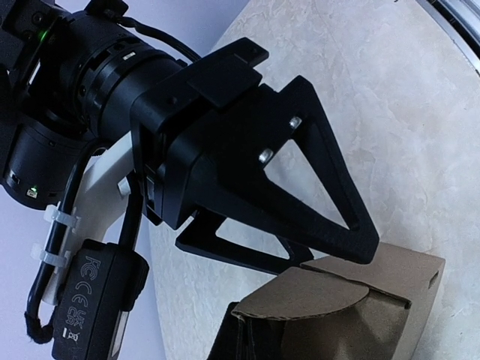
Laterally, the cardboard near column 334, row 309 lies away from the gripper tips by 3.5 centimeters right.
